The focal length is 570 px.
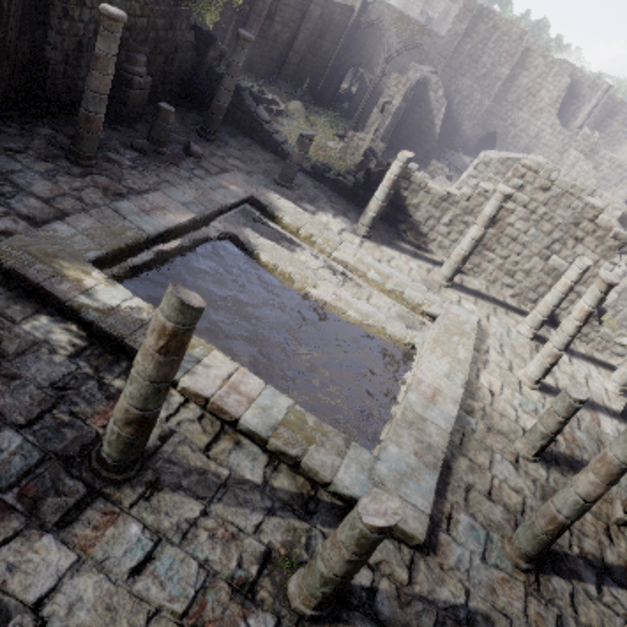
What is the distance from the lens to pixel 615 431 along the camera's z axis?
56.2ft

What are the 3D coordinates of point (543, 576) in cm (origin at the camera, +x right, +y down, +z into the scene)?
(447, 508, 1091)

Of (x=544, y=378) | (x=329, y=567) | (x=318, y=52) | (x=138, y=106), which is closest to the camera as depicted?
(x=329, y=567)

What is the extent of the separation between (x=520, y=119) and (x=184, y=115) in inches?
1416

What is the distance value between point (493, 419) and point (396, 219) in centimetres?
1043

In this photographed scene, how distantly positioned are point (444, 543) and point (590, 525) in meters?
4.72

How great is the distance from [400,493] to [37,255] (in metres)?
8.21

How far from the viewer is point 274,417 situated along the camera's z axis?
34.2 ft

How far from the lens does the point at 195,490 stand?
29.2 ft

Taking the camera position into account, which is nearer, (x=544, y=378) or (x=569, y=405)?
(x=569, y=405)

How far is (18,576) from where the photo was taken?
6892mm

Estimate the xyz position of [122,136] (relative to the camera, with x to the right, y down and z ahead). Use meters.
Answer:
(-6.02, -5.64, 18.06)

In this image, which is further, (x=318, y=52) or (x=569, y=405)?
(x=318, y=52)

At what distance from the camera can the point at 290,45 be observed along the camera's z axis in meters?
46.3

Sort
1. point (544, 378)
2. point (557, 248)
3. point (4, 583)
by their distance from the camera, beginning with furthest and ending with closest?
point (557, 248) → point (544, 378) → point (4, 583)

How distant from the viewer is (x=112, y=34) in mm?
13433

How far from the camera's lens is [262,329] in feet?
44.4

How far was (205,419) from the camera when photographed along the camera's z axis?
33.1 feet

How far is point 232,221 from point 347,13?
125 ft

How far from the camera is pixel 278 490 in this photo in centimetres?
962

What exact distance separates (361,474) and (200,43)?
18.8m

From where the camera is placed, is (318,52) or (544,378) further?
(318,52)

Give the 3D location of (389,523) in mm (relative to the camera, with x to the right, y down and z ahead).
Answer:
(964, 2615, 7101)
